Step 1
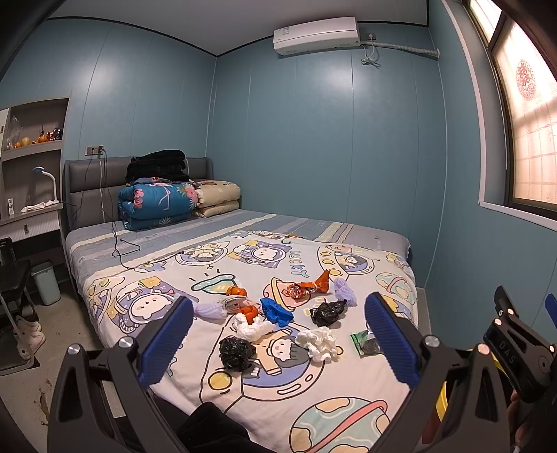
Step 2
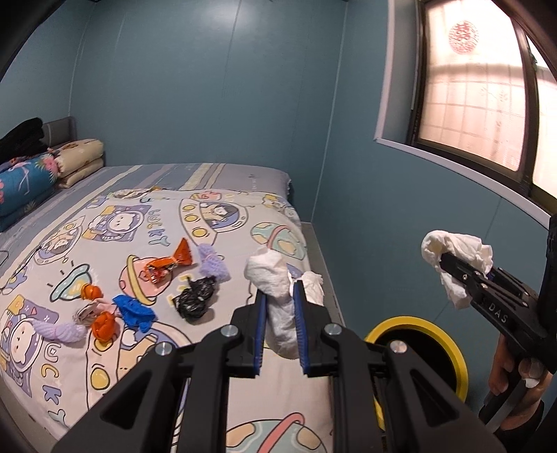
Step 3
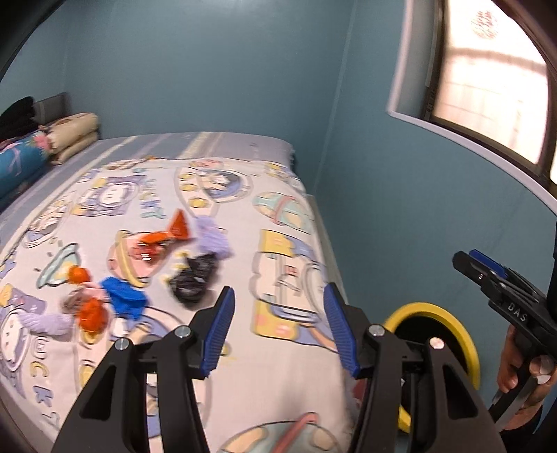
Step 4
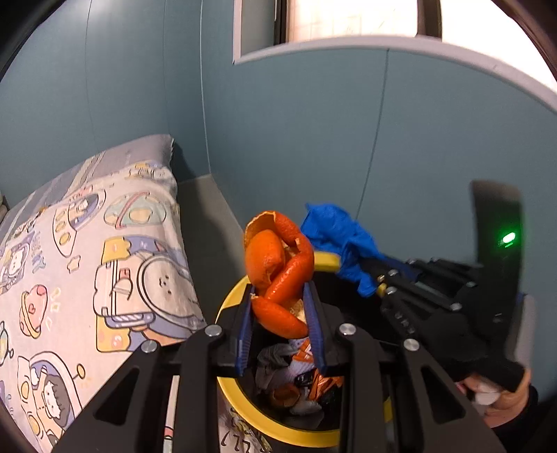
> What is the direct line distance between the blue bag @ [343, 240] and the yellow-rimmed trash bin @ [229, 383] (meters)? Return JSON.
{"result_m": 0.19}
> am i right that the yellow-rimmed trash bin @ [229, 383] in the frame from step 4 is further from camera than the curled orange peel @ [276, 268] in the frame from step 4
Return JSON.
{"result": true}
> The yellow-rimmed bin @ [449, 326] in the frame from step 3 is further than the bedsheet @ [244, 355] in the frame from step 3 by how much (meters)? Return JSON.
{"result_m": 0.05}
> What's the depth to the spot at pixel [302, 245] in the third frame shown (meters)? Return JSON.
{"result_m": 0.48}
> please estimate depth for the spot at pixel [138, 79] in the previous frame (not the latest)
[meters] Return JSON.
{"result_m": 1.09}
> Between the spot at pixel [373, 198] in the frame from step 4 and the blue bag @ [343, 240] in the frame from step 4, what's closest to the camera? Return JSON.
{"result": "blue bag @ [343, 240] in the frame from step 4"}
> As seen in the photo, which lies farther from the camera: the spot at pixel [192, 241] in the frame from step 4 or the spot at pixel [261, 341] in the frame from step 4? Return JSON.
{"result": "spot at pixel [192, 241] in the frame from step 4"}
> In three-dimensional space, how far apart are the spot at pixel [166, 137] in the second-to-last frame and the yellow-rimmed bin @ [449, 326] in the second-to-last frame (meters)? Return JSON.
{"result_m": 1.78}
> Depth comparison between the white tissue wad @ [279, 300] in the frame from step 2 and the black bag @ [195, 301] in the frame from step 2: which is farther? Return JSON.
{"result": "black bag"}
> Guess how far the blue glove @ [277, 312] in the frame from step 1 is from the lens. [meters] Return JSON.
{"result_m": 0.52}
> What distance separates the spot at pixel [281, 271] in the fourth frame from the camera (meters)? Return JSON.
{"result_m": 0.12}
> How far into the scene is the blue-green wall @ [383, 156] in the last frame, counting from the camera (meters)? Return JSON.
{"result_m": 0.27}
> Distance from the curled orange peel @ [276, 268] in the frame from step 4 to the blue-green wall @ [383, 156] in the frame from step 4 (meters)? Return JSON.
{"result_m": 0.25}
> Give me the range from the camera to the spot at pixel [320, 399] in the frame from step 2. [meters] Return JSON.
{"result_m": 0.27}
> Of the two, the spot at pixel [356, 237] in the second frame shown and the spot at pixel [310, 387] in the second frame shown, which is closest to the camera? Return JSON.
{"result": "spot at pixel [310, 387] in the second frame shown"}
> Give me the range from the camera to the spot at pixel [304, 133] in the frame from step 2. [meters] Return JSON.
{"result_m": 1.54}
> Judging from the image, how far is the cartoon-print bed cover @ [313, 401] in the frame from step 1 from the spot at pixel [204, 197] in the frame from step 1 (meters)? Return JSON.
{"result_m": 1.86}
